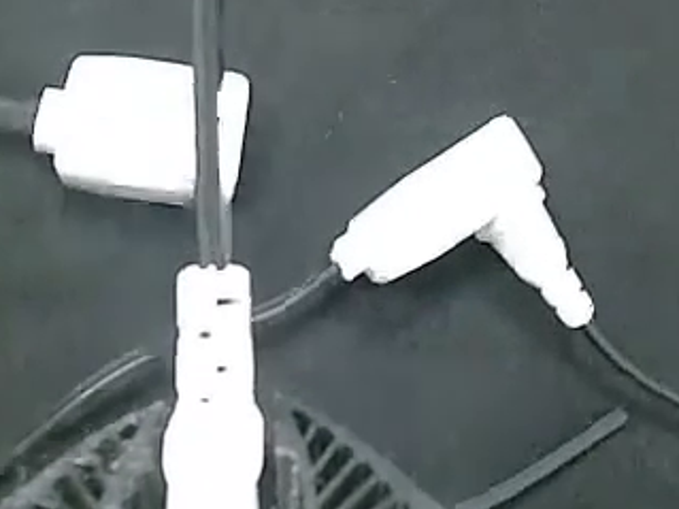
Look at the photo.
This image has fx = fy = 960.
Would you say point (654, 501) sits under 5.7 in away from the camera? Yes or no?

No.

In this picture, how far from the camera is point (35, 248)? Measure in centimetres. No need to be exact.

About 27 cm.

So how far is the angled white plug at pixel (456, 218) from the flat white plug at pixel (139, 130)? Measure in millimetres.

About 89 mm.

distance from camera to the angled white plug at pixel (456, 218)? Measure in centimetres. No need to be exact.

About 26 cm.

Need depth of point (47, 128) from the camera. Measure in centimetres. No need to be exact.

About 26 cm.

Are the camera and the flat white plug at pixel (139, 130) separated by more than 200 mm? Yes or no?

Yes.

